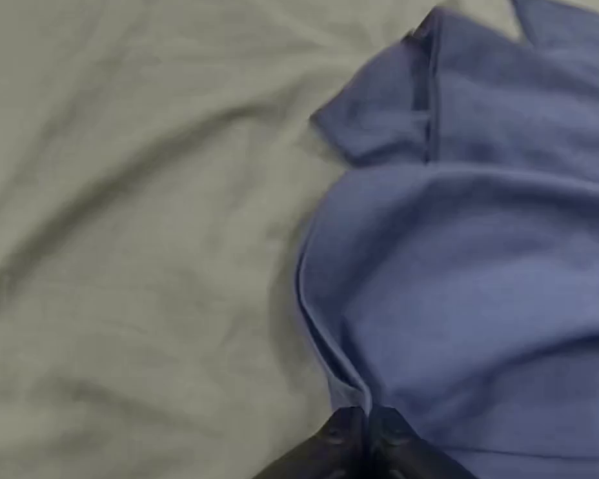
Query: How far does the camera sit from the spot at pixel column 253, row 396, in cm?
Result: 11.8 cm
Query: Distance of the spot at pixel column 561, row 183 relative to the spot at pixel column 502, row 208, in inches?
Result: 1.4 in
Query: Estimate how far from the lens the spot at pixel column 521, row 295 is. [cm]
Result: 13.0 cm
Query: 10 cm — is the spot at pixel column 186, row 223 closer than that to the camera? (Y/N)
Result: N
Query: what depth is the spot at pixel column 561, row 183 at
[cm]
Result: 13.4 cm
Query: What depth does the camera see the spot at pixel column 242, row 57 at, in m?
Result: 0.165 m
